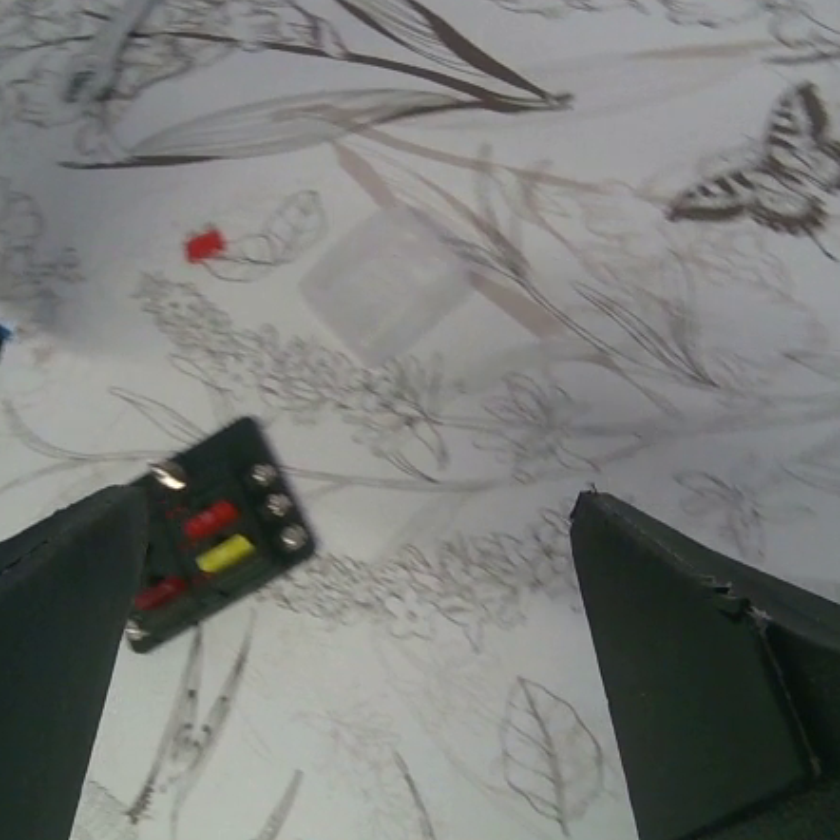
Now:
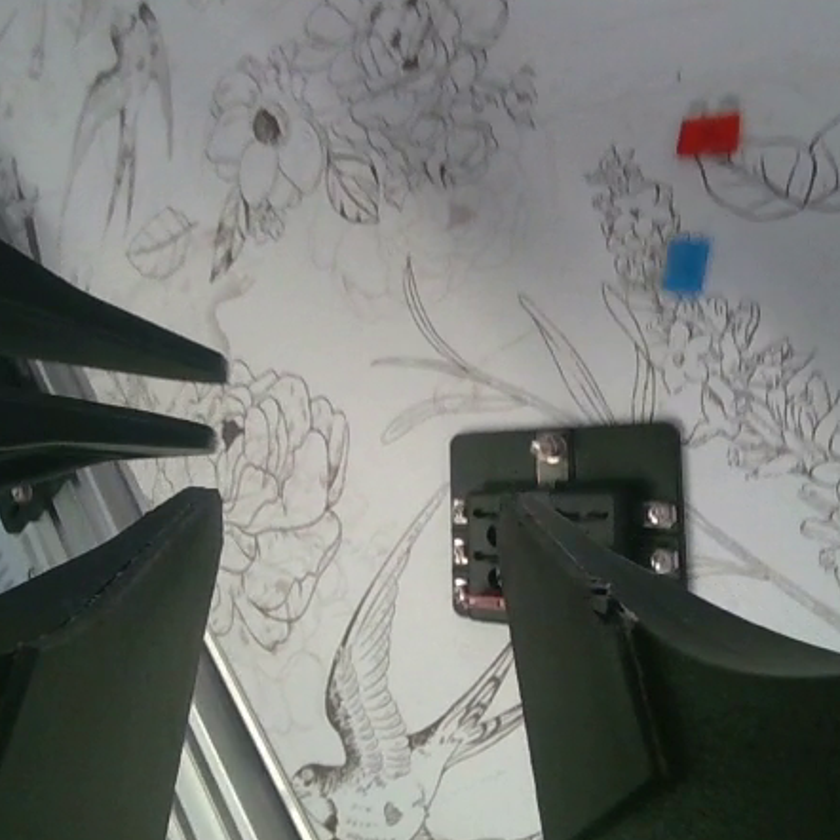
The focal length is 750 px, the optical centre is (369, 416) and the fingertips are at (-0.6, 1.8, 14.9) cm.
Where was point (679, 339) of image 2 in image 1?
[231, 365]
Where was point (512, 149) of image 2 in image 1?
[72, 298]
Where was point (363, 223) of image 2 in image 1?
out of view
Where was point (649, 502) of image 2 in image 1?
[252, 468]
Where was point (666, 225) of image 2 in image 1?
[197, 303]
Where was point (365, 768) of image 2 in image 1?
out of view
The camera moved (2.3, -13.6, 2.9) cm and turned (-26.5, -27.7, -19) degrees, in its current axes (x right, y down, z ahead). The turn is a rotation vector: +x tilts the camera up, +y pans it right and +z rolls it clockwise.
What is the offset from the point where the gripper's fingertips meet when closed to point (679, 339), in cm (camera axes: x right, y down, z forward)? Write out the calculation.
In image 1: (231, 365)
Lens distortion: small
Without the rotation = (231, 365) rotated by (26.5, 27.7, 19) degrees = (710, -20)
Shift in y = -20 − 339 = -359 px
Pixels from centre = -20 − 416 = -436 px
Depth = (focal length × move down − pixels from centre × move ahead) ÷ shift = (750 × (-13.6) − (-436) × 2.9) ÷ (-359) = (-10200 − (-1264.4)) ÷ (-359) = -8935.6 ÷ (-359) = 24.9 cm
Right of the camera = (x − centre x) × depth ÷ focal length = (679 − 369) × 24.9 ÷ 750 = 10.3 cm
Down from the camera = (y − centre y) × depth ÷ focal length = (339 − 416) × 24.9 ÷ 750 = -2.6 cm
From the fingertips = (right, down, depth) − fingertips = (10.3, -2.6, 24.9) − (-0.6, 1.8, 14.9) = (10.9, -4.4, 10.0) cm
Would the fingertips close on that exact spot? no
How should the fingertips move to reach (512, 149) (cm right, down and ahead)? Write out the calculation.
In image 1: (72, 298)
Lens distortion: small
Without the rotation = (72, 298) rotated by (26.5, 27.7, 19) degrees = (556, -146)
Shift in y = -146 − 149 = -295 px
Pixels from centre = -146 − 416 = -562 px
Depth = (focal length × move down − pixels from centre × move ahead) ÷ shift = (750 × (-13.6) − (-562) × 2.9) ÷ (-295) = (-10200 − (-1629.8)) ÷ (-295) = -8570.2 ÷ (-295) = 29.1 cm
Right of the camera = (x − centre x) × depth ÷ focal length = (512 − 369) × 29.1 ÷ 750 = 5.5 cm
Down from the camera = (y − centre y) × depth ÷ focal length = (149 − 416) × 29.1 ÷ 750 = -10.4 cm
From the fingertips = (right, down, depth) − fingertips = (5.5, -10.4, 29.1) − (-0.6, 1.8, 14.9) = (6.1, -12.2, 14.2) cm
Would the fingertips close on that exact spot? no
